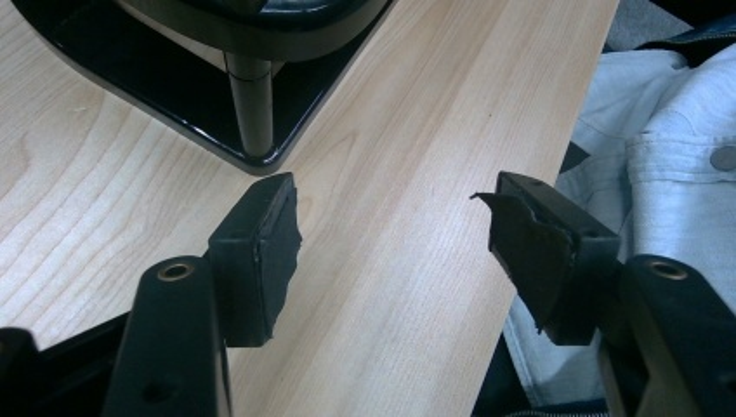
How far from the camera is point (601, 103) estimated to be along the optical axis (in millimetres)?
316

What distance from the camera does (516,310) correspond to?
0.904 ft

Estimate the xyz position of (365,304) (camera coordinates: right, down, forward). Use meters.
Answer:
(0.000, 0.049, 0.192)

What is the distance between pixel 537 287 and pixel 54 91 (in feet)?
0.785

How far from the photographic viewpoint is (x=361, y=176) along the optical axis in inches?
8.38

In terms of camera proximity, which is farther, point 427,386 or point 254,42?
point 427,386

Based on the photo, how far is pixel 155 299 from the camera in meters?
0.065

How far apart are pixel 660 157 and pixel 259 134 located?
9.48 inches

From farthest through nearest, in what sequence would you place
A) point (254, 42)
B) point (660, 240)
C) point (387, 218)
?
point (660, 240) → point (387, 218) → point (254, 42)

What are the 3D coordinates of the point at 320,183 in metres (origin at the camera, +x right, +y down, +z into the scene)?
(-0.025, -0.014, 0.207)

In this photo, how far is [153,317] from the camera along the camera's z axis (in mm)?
61

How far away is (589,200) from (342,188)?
18.6 cm

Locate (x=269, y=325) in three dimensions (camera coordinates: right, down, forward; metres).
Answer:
(-0.021, 0.026, 0.083)

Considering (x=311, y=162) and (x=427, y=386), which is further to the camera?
(x=311, y=162)

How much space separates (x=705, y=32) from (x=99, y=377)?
488 mm

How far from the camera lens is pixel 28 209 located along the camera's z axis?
0.173m

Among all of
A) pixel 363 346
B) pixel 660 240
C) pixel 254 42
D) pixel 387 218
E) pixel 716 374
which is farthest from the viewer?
pixel 660 240

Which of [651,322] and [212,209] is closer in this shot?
[651,322]

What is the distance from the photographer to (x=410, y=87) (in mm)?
238

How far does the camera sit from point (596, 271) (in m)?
0.072

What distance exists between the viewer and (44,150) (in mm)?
182

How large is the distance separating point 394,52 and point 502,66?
7.8 centimetres

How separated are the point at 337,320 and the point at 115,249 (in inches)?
4.37
